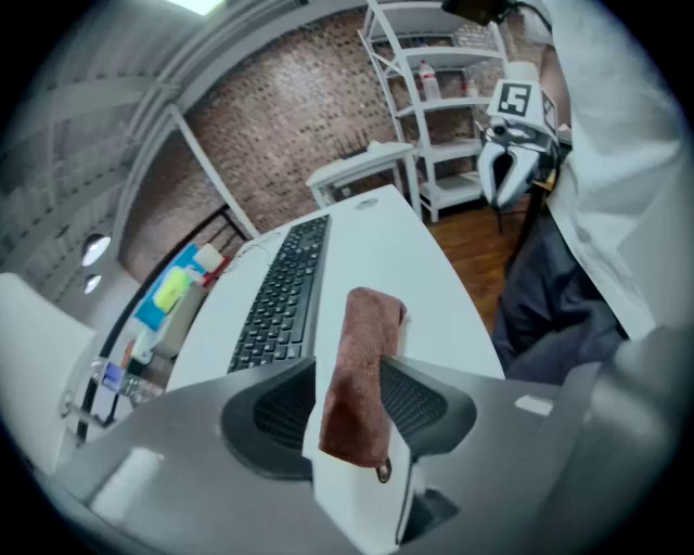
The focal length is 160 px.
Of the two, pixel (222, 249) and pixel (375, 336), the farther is pixel (222, 249).
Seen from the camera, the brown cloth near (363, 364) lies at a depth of thirteen centimetres.
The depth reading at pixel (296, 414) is eight centimetres.
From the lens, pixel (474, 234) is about one hundred twenty centimetres away.
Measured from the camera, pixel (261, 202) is one hundred ninety-four centimetres away.
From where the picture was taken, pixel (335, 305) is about twenty-one centimetres away.
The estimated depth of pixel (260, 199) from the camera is one hundred ninety-one centimetres.
